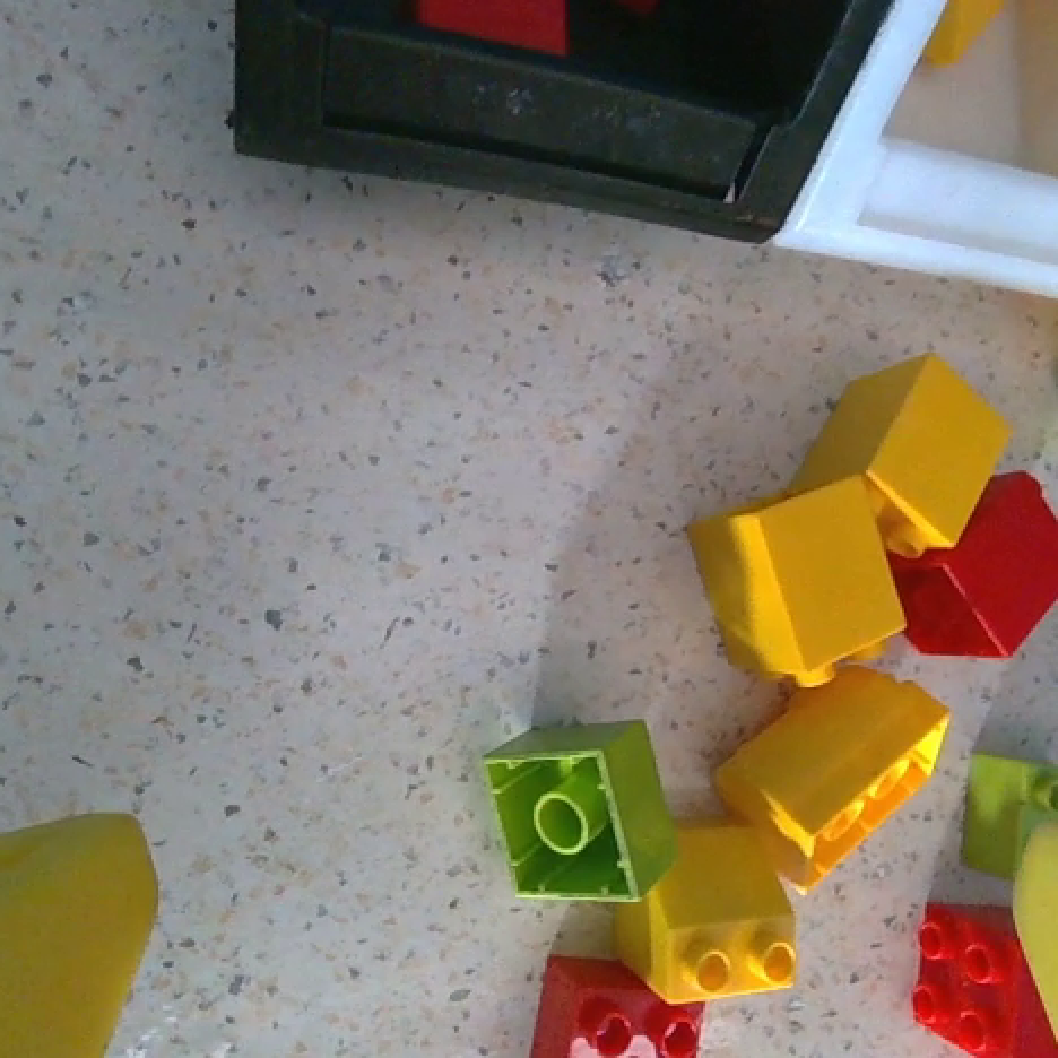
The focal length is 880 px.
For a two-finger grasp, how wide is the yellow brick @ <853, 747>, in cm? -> 5.0cm.
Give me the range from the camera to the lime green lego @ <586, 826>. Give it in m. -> 0.178m.
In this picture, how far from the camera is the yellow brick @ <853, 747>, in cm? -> 19.9cm.
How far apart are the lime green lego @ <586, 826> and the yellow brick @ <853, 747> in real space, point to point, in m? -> 0.066m.
